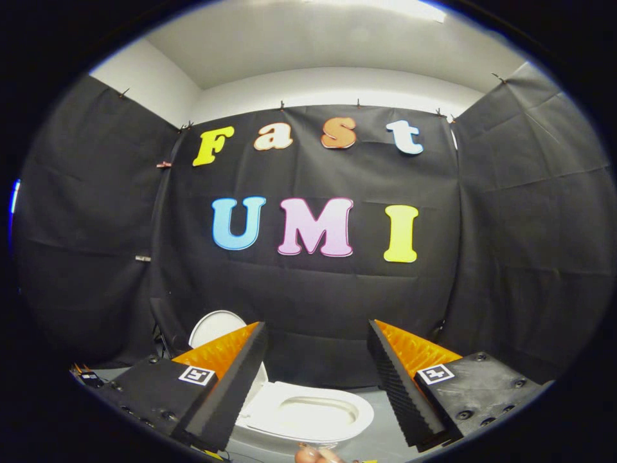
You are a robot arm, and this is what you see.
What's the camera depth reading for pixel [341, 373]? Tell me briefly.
Approximately 825 millimeters.

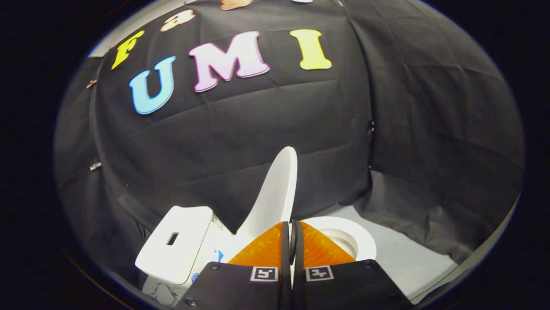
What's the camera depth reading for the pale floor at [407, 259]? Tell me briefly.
Approximately 342 millimeters.

